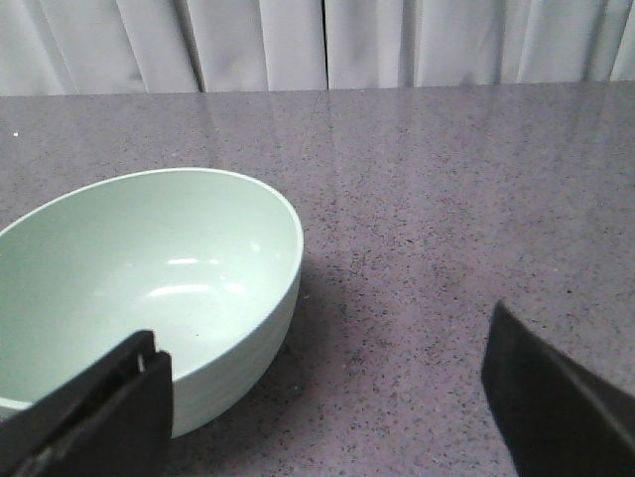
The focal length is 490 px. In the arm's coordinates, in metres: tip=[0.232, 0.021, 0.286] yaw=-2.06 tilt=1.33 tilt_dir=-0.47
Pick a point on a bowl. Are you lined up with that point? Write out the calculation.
Bowl: at (149, 269)
Going straight down, the gripper lands: below the picture
Gap right in the picture: about -0.145 m
Gap up in the picture: about 0.213 m
Picture right, in the arm's axes = (cos(yaw), sin(yaw)) = (cos(-2.06), sin(-2.06)) = (-0.470, -0.883)
Picture up, in the arm's axes = (-sin(yaw), cos(yaw)) = (0.883, -0.470)
Move = gap right * picture right + gap up * picture up = -0.145 * (-0.470, -0.883) + 0.213 * (0.883, -0.470) = (0.256, 0.028) m
Target = tip + move = (0.232, 0.021) + (0.256, 0.028) = (0.488, 0.049) m
Length of the move = sqrt(0.256^2 + 0.028^2) = 0.258 m
Lined up (within 0.02 m)? 0.258 >= 0.02, so no
